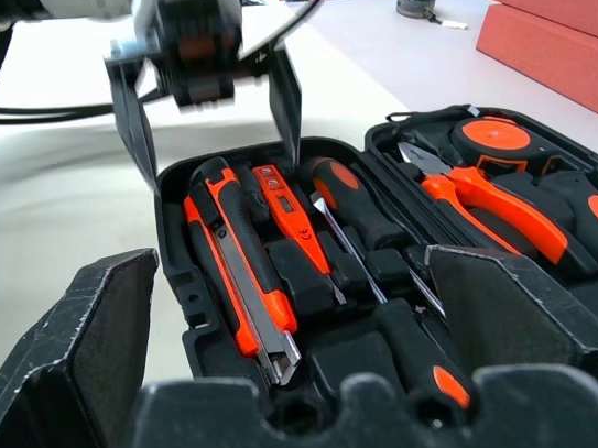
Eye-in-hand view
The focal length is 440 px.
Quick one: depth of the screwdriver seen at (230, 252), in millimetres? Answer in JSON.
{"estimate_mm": 230}
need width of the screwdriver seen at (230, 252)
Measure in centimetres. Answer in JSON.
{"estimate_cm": 3.1}
